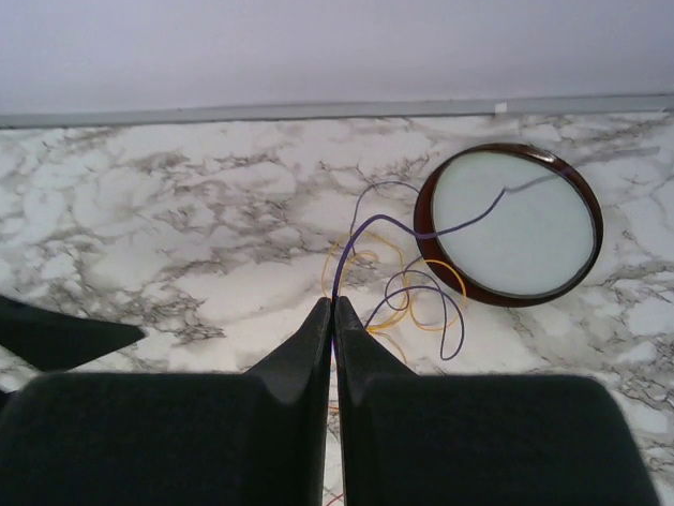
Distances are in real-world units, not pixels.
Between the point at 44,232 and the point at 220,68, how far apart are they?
1.191 ft

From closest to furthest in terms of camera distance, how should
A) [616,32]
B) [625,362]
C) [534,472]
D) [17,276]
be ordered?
[534,472] < [625,362] < [616,32] < [17,276]

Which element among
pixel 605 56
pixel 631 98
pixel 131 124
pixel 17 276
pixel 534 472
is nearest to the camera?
pixel 534 472

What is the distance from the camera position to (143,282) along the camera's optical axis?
572 mm

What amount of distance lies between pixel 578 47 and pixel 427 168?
0.220 meters

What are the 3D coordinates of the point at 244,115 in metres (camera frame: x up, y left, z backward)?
(0.210, 0.141, -0.644)

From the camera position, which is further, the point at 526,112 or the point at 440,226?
the point at 526,112

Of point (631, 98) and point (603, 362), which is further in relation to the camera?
point (631, 98)

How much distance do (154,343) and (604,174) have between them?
0.595 metres

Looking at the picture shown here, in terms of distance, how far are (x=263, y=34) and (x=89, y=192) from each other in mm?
359

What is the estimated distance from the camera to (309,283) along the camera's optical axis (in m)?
0.525

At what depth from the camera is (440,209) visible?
1.642 feet

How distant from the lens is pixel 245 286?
540mm

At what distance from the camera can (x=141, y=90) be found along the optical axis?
654 millimetres

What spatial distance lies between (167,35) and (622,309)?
25.02 inches

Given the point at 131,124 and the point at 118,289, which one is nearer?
the point at 118,289

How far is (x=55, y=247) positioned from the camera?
62.2 cm

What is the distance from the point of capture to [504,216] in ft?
1.583

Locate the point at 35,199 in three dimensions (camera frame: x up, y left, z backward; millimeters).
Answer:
(83, 474, -661)

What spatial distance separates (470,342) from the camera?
46.4 centimetres

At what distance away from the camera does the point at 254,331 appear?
51.7cm

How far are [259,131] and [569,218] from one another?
42.8 centimetres

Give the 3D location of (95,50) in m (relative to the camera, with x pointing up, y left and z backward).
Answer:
(0.281, 0.336, -0.584)
